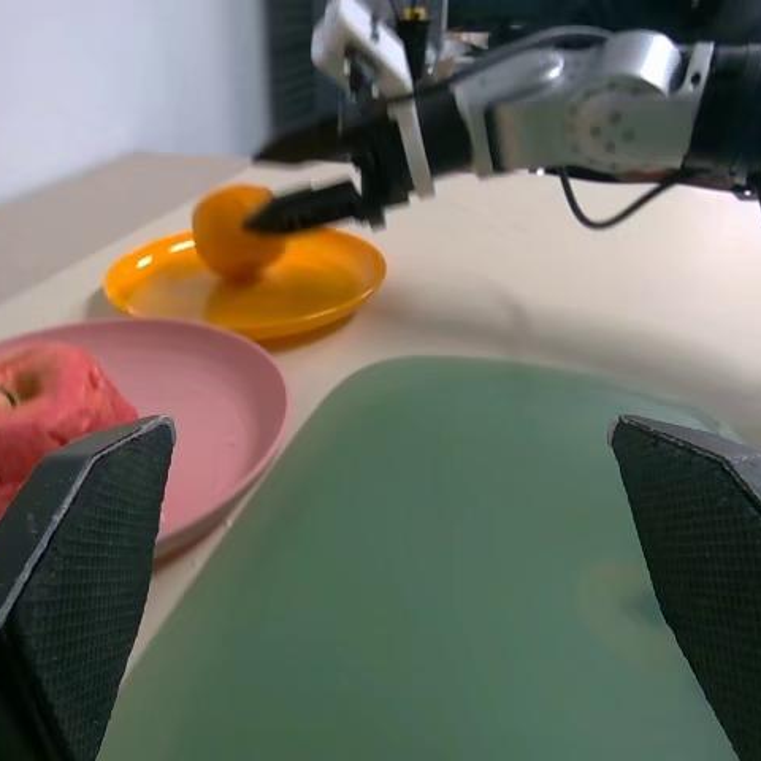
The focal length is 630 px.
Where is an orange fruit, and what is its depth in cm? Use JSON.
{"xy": [235, 252], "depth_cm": 43.3}
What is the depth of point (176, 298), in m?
0.438
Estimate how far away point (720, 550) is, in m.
0.073
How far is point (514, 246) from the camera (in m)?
0.520
